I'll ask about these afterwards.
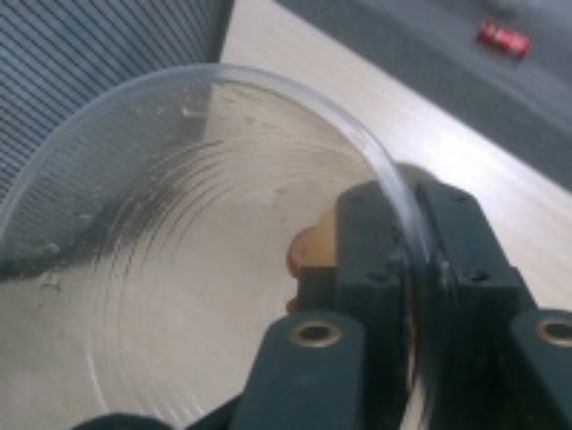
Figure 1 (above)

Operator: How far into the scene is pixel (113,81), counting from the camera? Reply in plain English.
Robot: Looks like 0.220 m.
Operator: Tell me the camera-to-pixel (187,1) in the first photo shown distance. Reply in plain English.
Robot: The camera is 0.215 m from pixel (187,1) in the first photo shown.
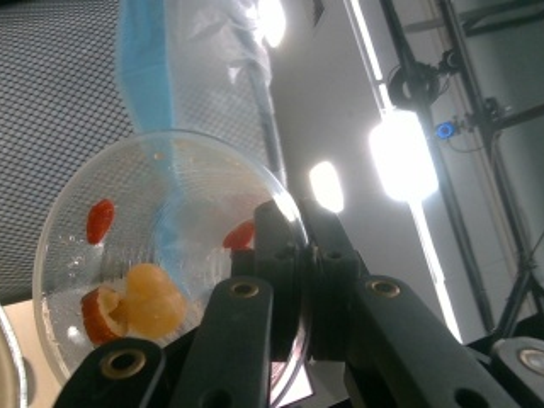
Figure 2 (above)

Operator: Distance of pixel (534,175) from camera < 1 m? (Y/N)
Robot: N
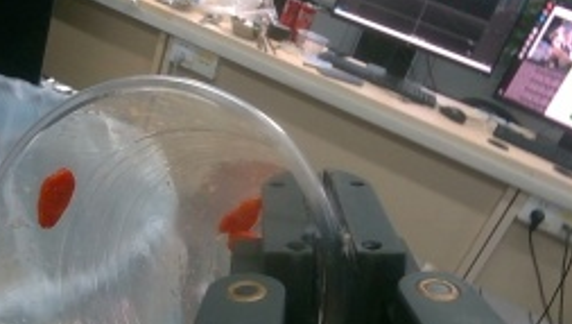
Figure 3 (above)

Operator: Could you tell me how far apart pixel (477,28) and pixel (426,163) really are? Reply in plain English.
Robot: Roughly 0.541 m in a straight line.
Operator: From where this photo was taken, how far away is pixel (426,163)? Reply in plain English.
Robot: About 1.446 m from the camera.
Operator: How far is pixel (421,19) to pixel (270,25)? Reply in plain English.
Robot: About 0.513 m, straight-line.
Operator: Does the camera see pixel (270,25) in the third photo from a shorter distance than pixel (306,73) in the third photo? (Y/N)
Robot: N
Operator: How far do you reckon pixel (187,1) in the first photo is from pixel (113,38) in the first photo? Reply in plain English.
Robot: My estimate is 0.029 m.
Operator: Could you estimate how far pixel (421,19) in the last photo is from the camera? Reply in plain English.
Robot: The depth is 1.696 m.
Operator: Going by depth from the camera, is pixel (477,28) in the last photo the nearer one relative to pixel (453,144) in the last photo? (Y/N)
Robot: N
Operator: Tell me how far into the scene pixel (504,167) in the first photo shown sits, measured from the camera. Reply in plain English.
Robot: Looks like 0.387 m.
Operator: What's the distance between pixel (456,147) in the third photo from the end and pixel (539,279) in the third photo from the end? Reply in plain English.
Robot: They're about 0.100 m apart.
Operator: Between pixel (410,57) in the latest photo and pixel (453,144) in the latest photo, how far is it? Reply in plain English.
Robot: My estimate is 0.511 m.
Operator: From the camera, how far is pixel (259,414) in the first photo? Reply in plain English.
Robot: 0.059 m, roughly.
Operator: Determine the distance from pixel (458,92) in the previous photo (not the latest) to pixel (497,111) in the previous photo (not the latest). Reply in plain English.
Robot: It's about 0.207 m.
